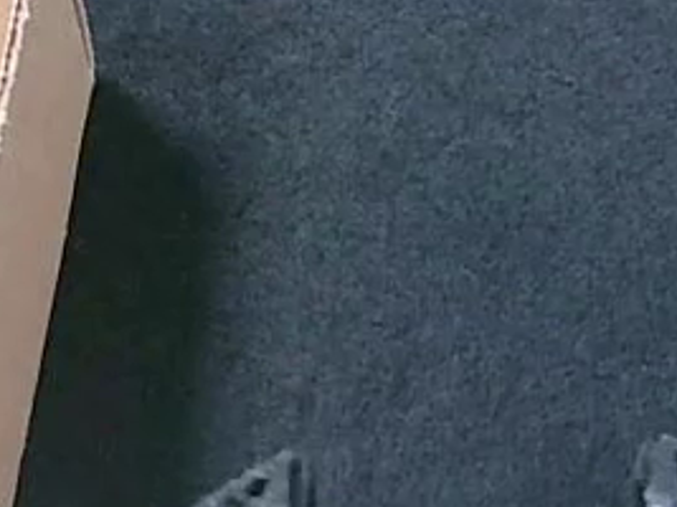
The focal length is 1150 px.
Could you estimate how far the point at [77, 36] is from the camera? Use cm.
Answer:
21.2 centimeters.
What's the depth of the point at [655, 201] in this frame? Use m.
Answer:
0.218 meters.
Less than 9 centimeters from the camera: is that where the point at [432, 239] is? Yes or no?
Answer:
No.
